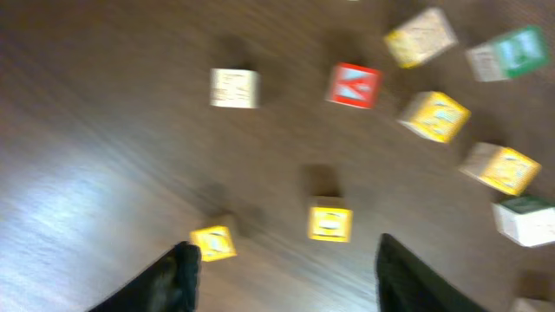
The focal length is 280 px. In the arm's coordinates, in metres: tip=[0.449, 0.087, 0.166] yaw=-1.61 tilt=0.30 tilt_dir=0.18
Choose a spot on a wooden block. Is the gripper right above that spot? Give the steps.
Wooden block: pixel (330, 217)
Spot straight below the gripper: (289, 162)
Offset right in the picture ≈ 0.037 m
Offset up in the picture ≈ -0.042 m
Picture right, in the arm's axes = (cos(yaw), sin(yaw)) = (cos(-1.61), sin(-1.61)) = (-0.039, -0.999)
Picture up, in the arm's axes = (-sin(yaw), cos(yaw)) = (0.999, -0.039)
Move = offset right × picture right + offset up × picture up = 0.037 × (-0.039, -0.999) + (-0.042) × (0.999, -0.039) = (-0.043, -0.035) m
Goal = tip + move = (0.449, 0.087) + (-0.043, -0.035) = (0.406, 0.052) m
Length of the move = √((-0.043)² + (-0.035)²) = 0.055 m
Lined up (within 0.02 m)? 0.055 ≥ 0.02, so no
